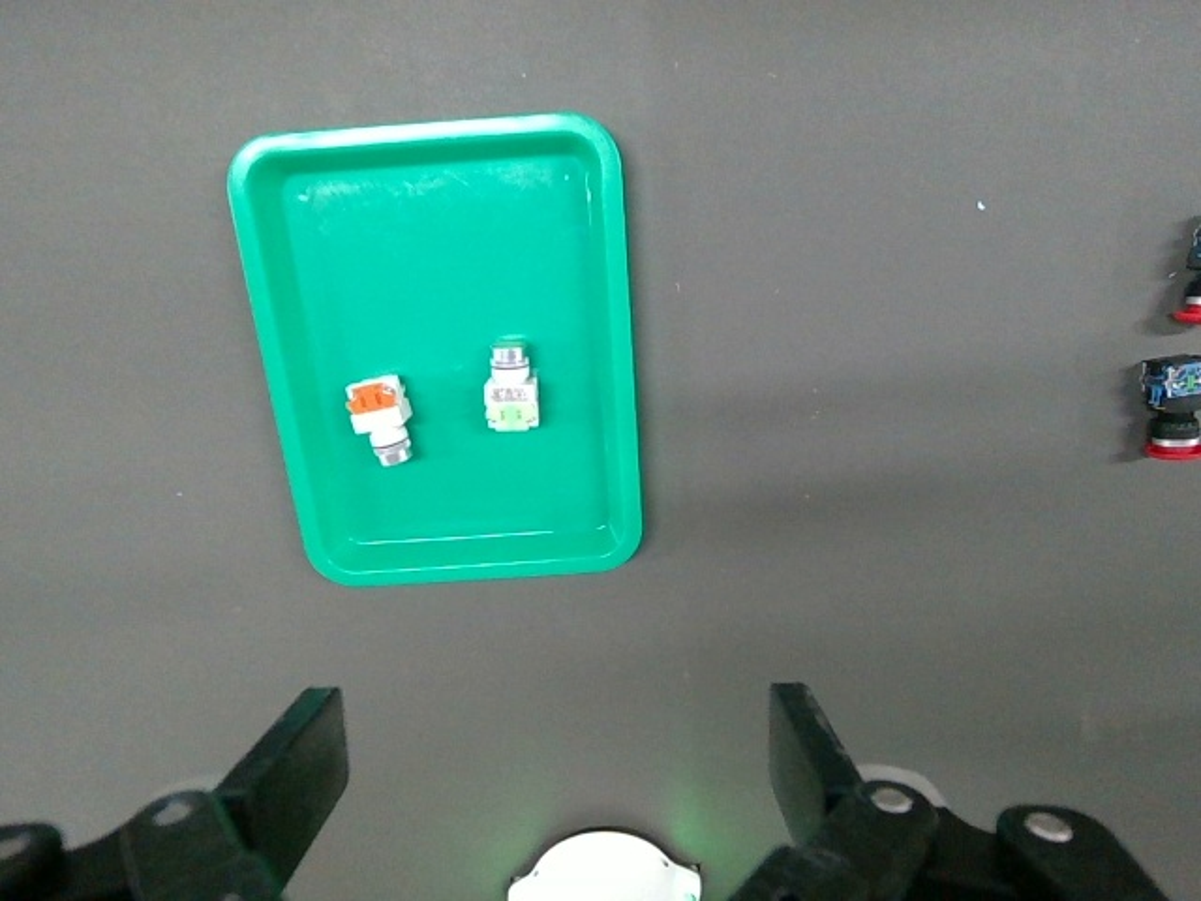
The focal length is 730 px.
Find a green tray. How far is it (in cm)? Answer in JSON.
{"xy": [402, 244], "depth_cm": 52.1}
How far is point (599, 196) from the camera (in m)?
0.491
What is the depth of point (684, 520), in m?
0.592
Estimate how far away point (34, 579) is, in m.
0.604
